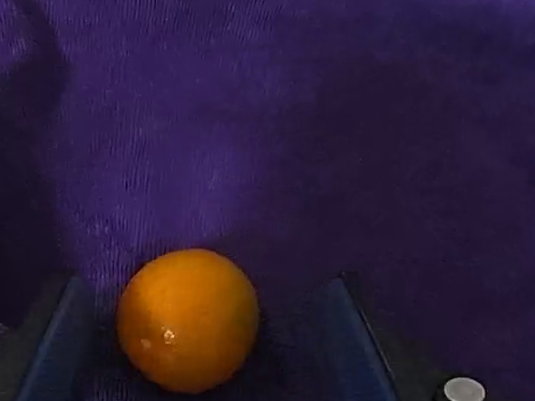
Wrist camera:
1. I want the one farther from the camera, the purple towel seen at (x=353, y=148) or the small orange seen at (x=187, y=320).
The purple towel sits farther back.
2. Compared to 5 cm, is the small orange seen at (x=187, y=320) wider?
No.
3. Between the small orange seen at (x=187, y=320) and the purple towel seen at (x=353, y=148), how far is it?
Straight line: 3 in.
